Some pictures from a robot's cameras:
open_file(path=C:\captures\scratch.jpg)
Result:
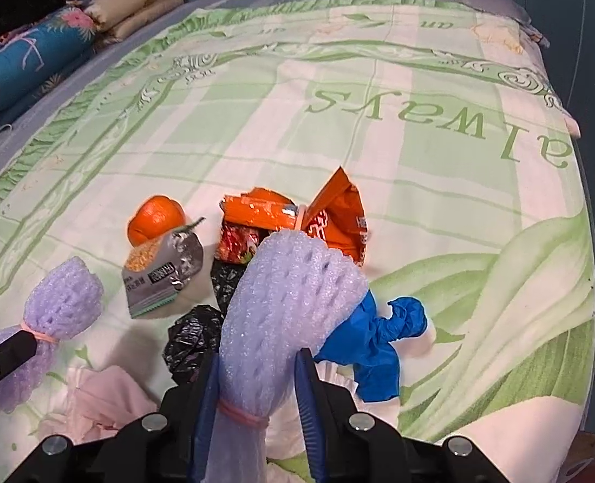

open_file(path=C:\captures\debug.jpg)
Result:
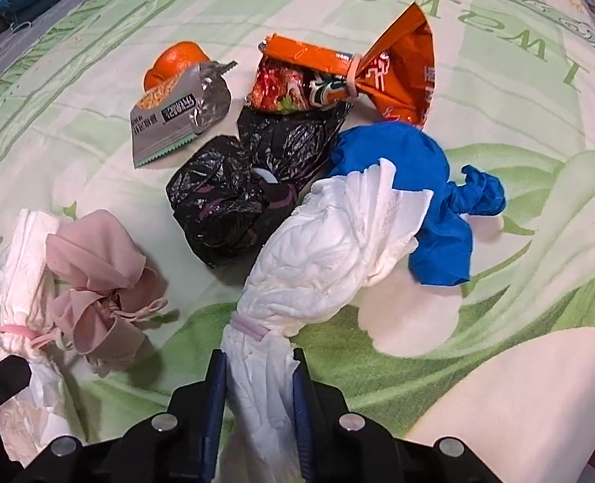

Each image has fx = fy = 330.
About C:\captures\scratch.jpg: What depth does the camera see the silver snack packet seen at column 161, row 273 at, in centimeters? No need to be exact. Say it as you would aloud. Twenty-three centimetres
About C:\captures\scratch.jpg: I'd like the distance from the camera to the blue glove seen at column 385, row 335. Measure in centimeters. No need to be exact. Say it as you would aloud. Eighteen centimetres
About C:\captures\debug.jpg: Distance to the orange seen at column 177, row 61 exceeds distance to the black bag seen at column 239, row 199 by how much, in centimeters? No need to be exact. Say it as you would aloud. Eight centimetres
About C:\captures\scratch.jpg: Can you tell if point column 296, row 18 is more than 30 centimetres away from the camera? Yes
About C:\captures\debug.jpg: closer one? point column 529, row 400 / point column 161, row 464 Point column 161, row 464
